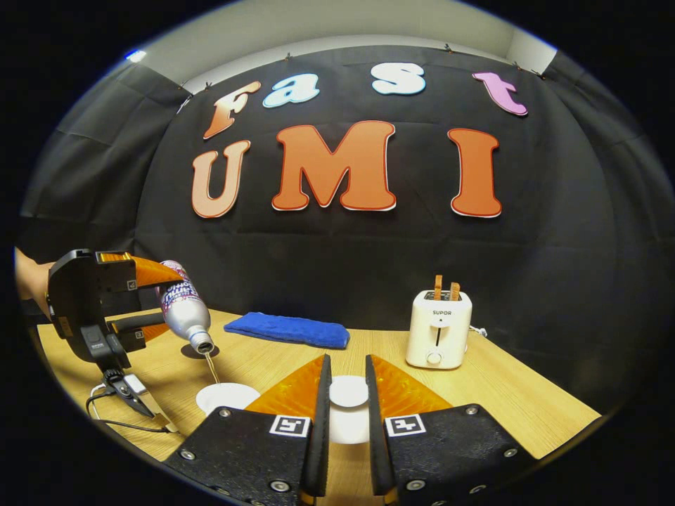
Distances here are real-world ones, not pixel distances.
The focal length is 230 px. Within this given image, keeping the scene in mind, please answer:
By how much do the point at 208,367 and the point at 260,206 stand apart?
0.56 metres

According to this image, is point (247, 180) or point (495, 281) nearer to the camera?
point (495, 281)

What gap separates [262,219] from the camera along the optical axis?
69.4cm

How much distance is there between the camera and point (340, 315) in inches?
26.05

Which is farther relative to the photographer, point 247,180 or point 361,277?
point 247,180

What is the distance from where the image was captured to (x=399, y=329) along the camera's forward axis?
2.050 ft

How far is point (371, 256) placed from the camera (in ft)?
2.03

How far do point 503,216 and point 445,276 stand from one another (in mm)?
256

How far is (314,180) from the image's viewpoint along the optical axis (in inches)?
25.23

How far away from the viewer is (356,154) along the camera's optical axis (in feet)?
1.95

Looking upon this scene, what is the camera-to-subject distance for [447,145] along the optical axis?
50.9 centimetres

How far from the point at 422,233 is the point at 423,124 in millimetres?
377

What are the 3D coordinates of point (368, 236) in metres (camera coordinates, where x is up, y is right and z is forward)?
(0.052, 0.086, 0.614)

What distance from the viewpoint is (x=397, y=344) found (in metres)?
0.54

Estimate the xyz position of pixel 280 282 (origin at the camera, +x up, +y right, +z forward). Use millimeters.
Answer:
(-105, -181, 694)

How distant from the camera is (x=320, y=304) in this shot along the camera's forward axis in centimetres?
67.2

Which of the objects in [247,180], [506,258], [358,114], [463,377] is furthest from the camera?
[247,180]

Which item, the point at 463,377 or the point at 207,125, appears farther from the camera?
the point at 207,125

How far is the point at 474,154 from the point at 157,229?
133.2 centimetres

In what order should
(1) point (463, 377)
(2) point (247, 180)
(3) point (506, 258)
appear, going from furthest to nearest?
(2) point (247, 180) > (3) point (506, 258) > (1) point (463, 377)

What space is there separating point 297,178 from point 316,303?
0.44 meters

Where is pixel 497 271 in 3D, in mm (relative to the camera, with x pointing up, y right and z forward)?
(-55, 441, 503)

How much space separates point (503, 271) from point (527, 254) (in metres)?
0.10
